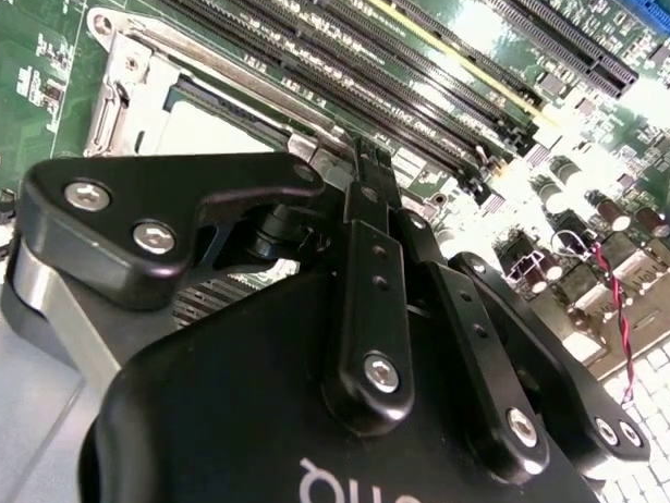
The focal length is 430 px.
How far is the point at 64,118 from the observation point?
0.151 meters

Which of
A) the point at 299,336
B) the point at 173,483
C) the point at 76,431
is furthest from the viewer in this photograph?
the point at 76,431

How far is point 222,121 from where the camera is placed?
0.467 feet

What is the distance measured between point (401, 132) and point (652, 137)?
88 mm

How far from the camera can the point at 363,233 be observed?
0.102 meters

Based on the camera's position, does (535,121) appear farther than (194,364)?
Yes

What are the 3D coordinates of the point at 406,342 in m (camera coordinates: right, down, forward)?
(0.013, 0.016, 0.078)

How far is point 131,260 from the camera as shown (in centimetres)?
6.8

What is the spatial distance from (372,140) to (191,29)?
68mm

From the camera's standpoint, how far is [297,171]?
0.380 feet

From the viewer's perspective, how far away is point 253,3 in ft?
0.414

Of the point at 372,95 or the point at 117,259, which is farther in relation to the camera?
the point at 372,95

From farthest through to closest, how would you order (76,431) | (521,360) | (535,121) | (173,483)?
(76,431)
(535,121)
(521,360)
(173,483)

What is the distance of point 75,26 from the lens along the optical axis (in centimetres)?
13.4

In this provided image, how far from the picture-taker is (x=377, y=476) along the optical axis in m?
0.062

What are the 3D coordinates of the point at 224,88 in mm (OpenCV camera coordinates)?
(-36, -54, 141)

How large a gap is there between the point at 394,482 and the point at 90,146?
0.148 meters

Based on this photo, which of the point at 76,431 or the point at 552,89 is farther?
the point at 76,431

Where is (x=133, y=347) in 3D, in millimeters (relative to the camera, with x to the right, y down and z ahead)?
(-31, 15, 66)

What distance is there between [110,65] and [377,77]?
0.085 meters

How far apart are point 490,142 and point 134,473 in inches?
5.41

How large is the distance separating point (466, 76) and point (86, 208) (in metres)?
0.118

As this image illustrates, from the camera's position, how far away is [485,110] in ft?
0.468
